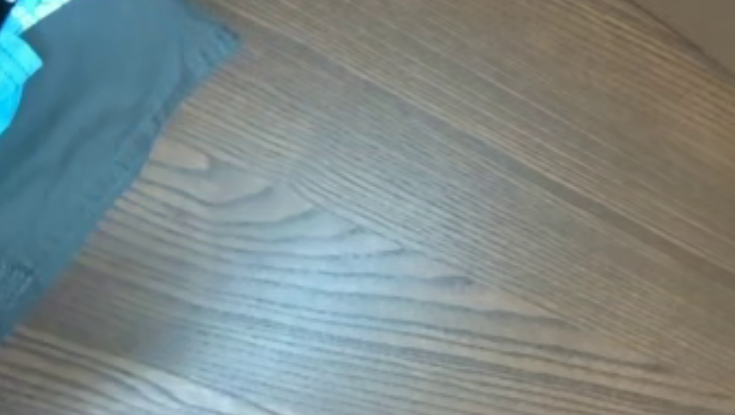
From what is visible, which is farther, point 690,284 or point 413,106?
point 690,284

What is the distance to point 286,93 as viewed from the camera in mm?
454

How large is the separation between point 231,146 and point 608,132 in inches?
10.97

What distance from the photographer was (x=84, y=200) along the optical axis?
35.4cm

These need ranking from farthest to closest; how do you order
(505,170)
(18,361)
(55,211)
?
1. (505,170)
2. (18,361)
3. (55,211)

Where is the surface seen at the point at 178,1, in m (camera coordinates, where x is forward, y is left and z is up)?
(0.377, 0.092, 0.103)

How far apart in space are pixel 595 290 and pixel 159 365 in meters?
0.303

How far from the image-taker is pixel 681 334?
0.535 meters

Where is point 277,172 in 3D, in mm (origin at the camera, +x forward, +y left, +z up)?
(447, 53, 21)

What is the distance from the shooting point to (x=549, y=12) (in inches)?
20.54

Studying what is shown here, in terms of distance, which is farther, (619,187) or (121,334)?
(619,187)

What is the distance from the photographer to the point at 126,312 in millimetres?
414

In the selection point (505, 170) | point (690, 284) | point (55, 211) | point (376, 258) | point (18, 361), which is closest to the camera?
point (55, 211)

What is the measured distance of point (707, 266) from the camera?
54.9 cm

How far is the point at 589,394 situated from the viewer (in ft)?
1.649

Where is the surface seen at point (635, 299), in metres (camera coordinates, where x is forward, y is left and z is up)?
(0.523, -0.205, -0.071)

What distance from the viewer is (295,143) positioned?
453 mm

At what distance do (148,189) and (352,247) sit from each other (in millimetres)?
123

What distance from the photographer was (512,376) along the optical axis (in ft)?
1.590

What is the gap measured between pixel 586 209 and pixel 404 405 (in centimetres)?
19.7

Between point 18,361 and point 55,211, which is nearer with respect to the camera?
point 55,211

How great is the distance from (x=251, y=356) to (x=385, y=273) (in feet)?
0.319

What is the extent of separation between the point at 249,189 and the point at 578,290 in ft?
0.802
